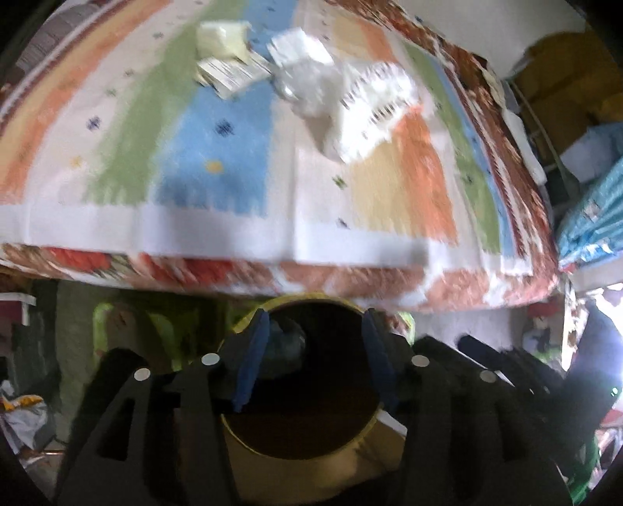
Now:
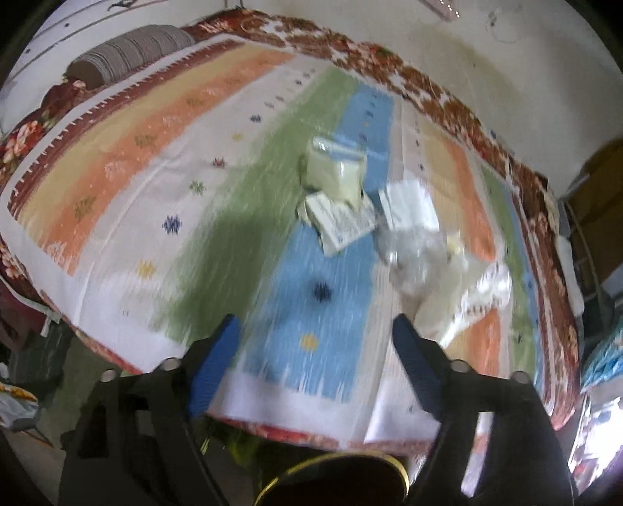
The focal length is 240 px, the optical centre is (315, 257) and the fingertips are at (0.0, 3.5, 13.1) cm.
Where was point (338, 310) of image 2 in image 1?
[240, 138]
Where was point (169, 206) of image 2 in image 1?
[89, 112]
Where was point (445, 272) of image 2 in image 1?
[340, 85]
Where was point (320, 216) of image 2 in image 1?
[212, 73]
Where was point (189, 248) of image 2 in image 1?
[108, 133]
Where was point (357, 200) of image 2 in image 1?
[244, 54]
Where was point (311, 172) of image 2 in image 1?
[201, 47]
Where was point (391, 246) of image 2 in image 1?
[285, 82]
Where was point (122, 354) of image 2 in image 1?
[63, 242]
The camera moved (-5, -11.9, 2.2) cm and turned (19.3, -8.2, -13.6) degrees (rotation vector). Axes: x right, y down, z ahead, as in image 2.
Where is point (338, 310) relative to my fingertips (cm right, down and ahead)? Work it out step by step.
Same point in image 1: (240, 138)
Lens distortion: too large to triangulate
Depth: about 25.9 cm
Right of the camera = (x - centre x) * depth / focal length = (338 - 315) * 25.9 / 240 = 2.5 cm
Down from the camera = (y - centre y) * depth / focal length = (310 - 257) * 25.9 / 240 = 5.7 cm
From the fingertips = (right, down, depth) - fingertips = (2.5, 5.7, 25.9) - (0.0, 3.5, 13.1) = (2.5, 2.2, 12.8) cm
Between the fingers? no
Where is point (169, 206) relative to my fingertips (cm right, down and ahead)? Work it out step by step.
Same point in image 1: (89, 112)
Lens distortion: too large to triangulate
Depth: about 23.6 cm
Right of the camera: about -16.9 cm
Down from the camera: about -5.9 cm
From the fingertips = (right, down, depth) - fingertips = (-16.9, -5.9, 23.6) - (0.0, 3.5, 13.1) = (-16.9, -9.4, 10.5) cm
Between the fingers? no
